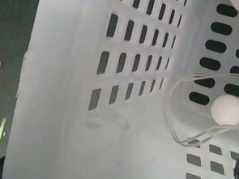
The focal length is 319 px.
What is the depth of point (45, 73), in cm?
7.0
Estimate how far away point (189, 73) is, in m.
0.171
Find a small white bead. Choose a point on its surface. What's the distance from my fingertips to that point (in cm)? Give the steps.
Where the fingertips would meet: at (131, 169), depth ≈ 9.6 cm
Small white bead: at (226, 109), depth ≈ 16.2 cm
Forward = object depth - fingertip depth = 16.2 - 9.6 = 6.6 cm
Right of the fingertips ≈ 5.0 cm
Down from the fingertips ≈ -0.8 cm
Straight-line distance = sqrt(forward^2 + right^2 + down^2) = sqrt(6.6^2 + 5.0^2 + (-0.8)^2) = 8.3 cm
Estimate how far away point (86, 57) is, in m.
0.077
